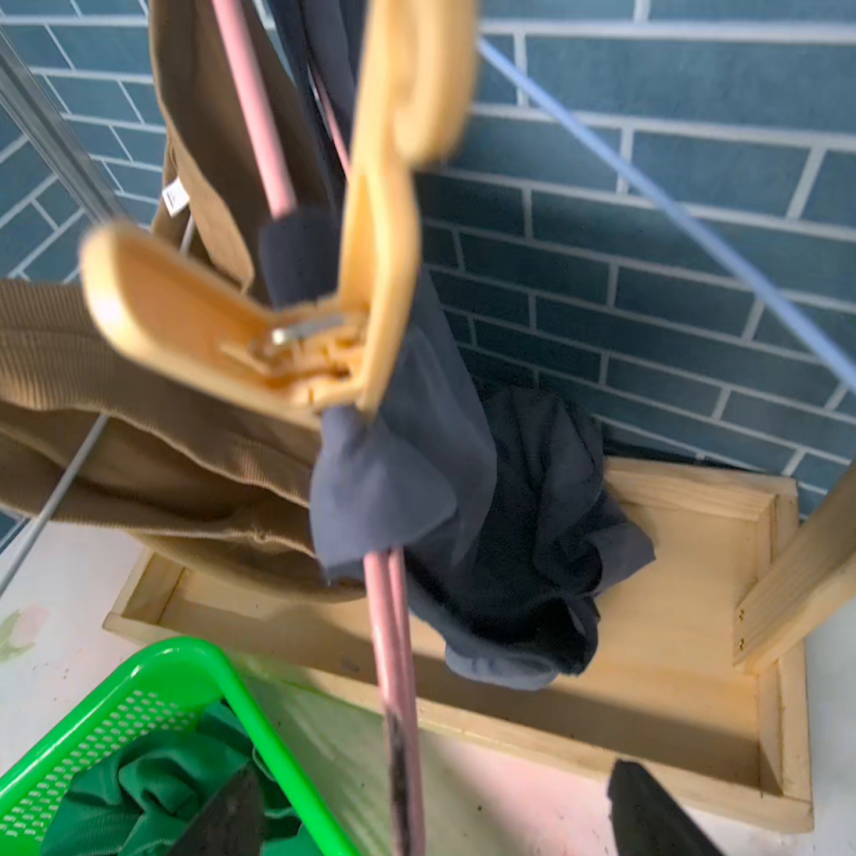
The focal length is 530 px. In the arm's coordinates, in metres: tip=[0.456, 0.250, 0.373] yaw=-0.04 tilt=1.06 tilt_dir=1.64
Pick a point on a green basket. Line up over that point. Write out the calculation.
Green basket: at (177, 676)
Spot straight below the gripper: (512, 843)
Gap right in the picture ≈ -0.256 m
Gap up in the picture ≈ 0.102 m
Picture right, in the arm's axes = (cos(yaw), sin(yaw)) = (cos(-0.04), sin(-0.04)) = (0.999, -0.040)
Picture up, in the arm's axes = (-sin(yaw), cos(yaw)) = (0.040, 0.999)
Move = gap right · picture right + gap up · picture up = -0.256 · (0.999, -0.040) + 0.102 · (0.040, 0.999) = (-0.252, 0.112) m
New position = tip + move = (0.456, 0.250) + (-0.252, 0.112) = (0.204, 0.362) m
Length of the move = √((-0.252)² + 0.112²) = 0.276 m
Lined up already (within 0.02 m)? 0.276 ≥ 0.02, so no
